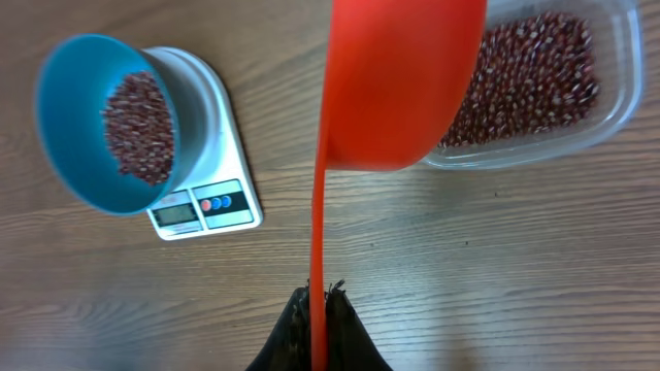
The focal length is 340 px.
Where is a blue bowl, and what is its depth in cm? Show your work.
Location: (93, 60)
Endpoints: (75, 36), (141, 211)
Size in pixels = √((141 − 75)² + (211 − 36)²) = 187 px
Actual size ≈ 16.5 cm
Distance = focal length × actual size ÷ size in pixels = 340 × 16.5 ÷ 187 = 30.0 cm
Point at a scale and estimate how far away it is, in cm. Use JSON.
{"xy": [209, 206], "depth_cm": 39.8}
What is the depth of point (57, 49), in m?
0.30
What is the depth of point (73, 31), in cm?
42.3
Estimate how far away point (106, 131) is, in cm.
37.6
